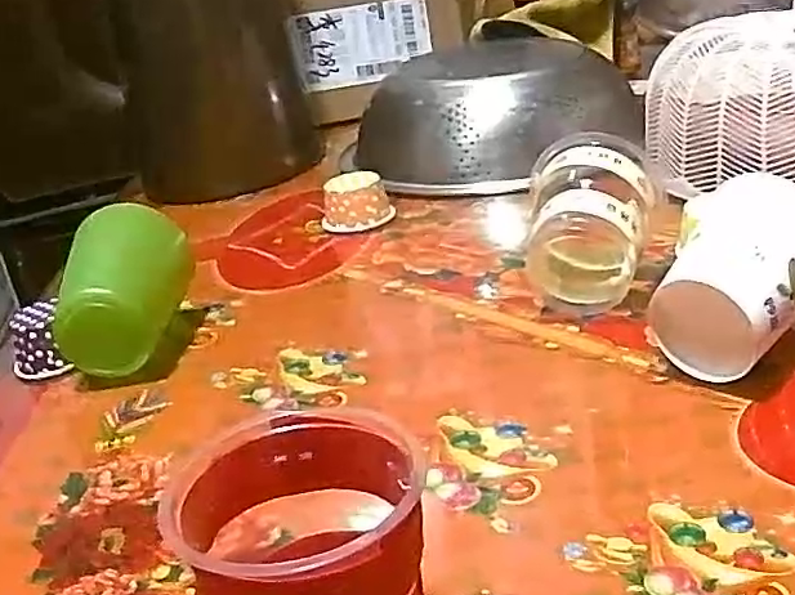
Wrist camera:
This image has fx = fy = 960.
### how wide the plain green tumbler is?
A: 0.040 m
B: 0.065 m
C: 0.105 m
B: 0.065 m

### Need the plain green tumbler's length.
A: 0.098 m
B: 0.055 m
A: 0.098 m

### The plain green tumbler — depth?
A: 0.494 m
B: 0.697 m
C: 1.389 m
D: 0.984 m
A: 0.494 m

